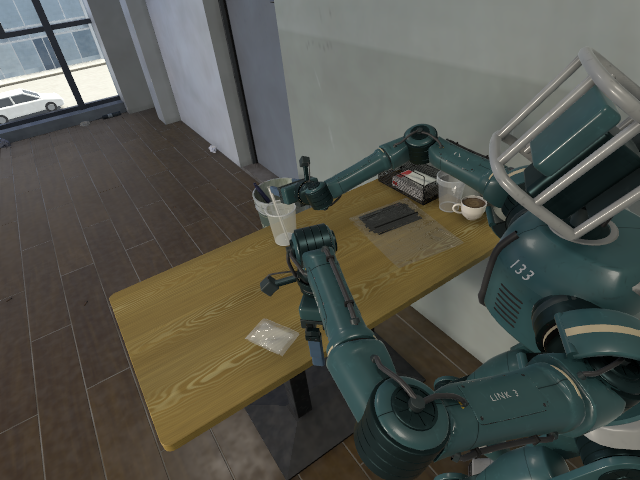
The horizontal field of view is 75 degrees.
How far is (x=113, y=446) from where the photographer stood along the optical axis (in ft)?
5.554

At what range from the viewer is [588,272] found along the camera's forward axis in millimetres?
609

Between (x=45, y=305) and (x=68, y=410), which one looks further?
(x=45, y=305)

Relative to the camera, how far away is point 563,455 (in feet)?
3.020

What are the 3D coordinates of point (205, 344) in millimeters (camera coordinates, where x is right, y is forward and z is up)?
(-306, 1106, -279)

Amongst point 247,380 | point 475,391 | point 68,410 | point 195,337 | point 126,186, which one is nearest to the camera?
point 475,391

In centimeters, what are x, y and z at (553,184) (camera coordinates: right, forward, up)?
(31.7, 56.2, 7.5)

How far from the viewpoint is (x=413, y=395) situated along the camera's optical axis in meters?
0.415

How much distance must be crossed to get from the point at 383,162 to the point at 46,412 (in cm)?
186.3

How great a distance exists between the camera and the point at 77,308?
238.1cm

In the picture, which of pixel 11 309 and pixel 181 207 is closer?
pixel 11 309

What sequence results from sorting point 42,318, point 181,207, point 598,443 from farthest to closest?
point 181,207 > point 42,318 > point 598,443

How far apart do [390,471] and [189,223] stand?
9.171 ft

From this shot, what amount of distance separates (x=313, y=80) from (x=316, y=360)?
1689 millimetres

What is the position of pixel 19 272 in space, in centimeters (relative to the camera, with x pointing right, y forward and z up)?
(-196.9, 271.3, -21.3)

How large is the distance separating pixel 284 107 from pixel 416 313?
1.639 meters

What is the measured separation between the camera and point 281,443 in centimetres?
160.9

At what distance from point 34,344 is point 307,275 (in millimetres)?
2230

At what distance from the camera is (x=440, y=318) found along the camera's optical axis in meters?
1.978

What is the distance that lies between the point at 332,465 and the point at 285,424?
0.237 m

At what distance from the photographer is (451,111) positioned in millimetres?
1425

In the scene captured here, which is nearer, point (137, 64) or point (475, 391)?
point (475, 391)

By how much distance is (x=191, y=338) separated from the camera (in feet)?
3.700
